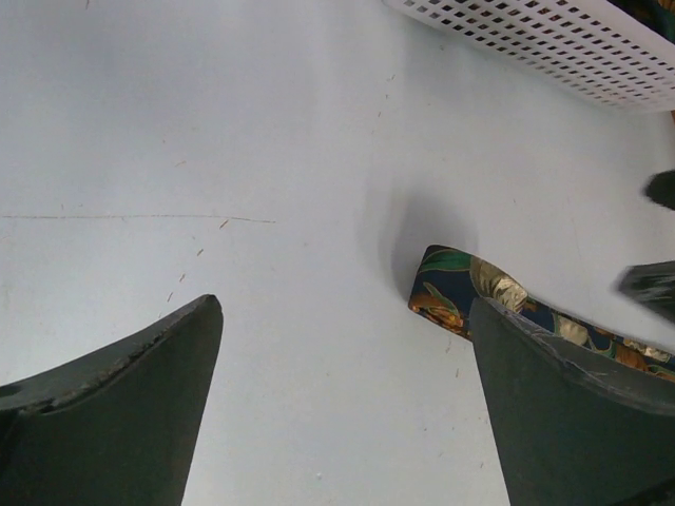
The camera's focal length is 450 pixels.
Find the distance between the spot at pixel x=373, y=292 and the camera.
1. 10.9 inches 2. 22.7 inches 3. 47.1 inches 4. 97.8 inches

1. 10.9 inches

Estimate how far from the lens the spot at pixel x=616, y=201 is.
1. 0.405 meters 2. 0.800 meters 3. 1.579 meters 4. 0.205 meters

1. 0.405 meters

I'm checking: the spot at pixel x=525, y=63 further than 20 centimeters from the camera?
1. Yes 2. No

1. Yes

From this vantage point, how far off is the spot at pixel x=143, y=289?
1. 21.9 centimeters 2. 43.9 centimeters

1. 21.9 centimeters

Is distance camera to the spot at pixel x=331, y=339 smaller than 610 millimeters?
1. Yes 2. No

1. Yes

